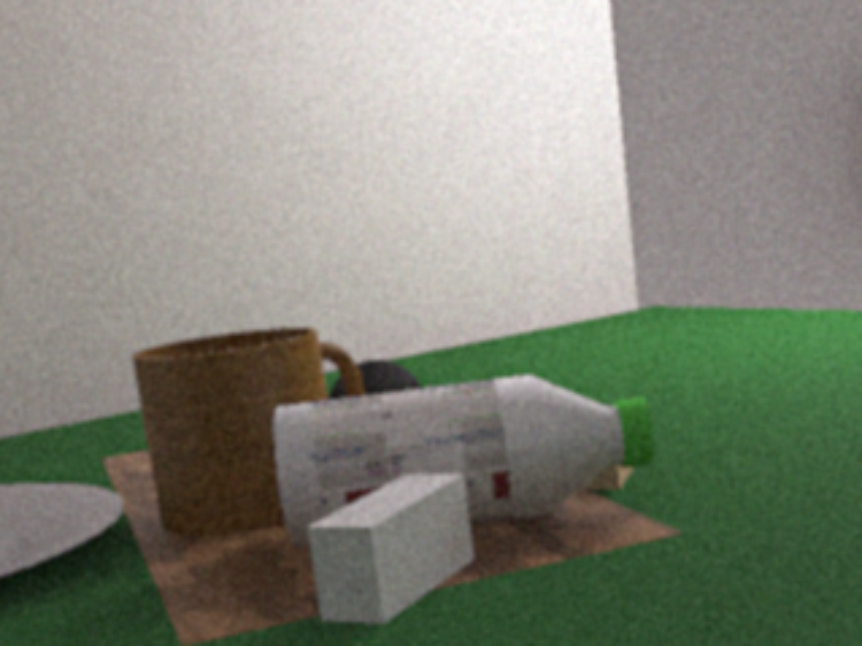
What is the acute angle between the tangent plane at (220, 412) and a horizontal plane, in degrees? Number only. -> 90
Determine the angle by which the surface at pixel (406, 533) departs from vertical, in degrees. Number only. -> 0
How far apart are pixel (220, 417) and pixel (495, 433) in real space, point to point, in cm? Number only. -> 13.9
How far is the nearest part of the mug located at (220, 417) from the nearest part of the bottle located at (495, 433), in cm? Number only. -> 1.3
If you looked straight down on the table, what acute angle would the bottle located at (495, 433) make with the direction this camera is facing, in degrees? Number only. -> 90
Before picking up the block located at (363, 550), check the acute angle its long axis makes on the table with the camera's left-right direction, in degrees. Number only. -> 62
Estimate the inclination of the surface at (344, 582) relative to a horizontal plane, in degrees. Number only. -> 90
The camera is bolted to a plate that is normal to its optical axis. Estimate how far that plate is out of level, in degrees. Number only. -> 84
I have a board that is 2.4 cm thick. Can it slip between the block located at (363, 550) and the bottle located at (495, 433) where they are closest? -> no
